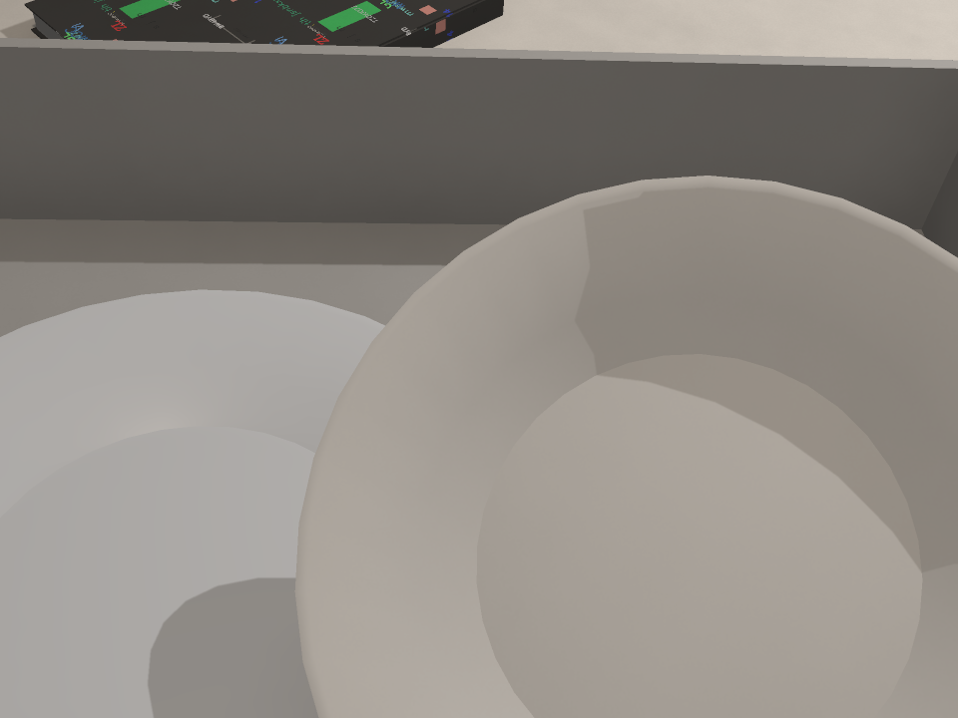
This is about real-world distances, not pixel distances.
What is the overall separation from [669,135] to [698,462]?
6.16 inches

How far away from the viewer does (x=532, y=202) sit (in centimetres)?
41.6

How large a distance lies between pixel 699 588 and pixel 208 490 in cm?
14.6

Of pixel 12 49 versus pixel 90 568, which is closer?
pixel 90 568

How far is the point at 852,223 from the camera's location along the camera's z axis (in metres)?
0.271

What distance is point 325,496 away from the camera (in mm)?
274

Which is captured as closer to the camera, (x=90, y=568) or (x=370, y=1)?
(x=90, y=568)

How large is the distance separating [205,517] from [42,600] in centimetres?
4.8

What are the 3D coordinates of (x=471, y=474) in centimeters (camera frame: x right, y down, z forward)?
(-0.2, 2.9, 28.7)

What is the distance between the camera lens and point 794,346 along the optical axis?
28.2 centimetres

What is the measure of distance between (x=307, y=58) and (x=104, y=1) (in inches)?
6.86

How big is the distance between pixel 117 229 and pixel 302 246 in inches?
2.66

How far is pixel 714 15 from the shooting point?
0.538 metres

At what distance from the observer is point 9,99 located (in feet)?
1.219

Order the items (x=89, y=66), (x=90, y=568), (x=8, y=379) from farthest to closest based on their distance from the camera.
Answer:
(x=89, y=66)
(x=8, y=379)
(x=90, y=568)

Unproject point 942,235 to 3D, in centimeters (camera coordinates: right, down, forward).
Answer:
(17.2, -4.6, 41.9)

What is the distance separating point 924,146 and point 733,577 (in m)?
0.211

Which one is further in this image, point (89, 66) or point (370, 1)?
point (370, 1)

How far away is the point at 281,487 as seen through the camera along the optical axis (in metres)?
0.333

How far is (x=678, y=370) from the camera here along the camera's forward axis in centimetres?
28.8

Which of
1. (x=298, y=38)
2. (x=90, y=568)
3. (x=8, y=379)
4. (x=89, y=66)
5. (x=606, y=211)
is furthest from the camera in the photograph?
(x=298, y=38)

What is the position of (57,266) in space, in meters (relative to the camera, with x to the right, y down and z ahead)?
(-0.147, -0.032, 0.394)

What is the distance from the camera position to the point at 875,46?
1.732ft
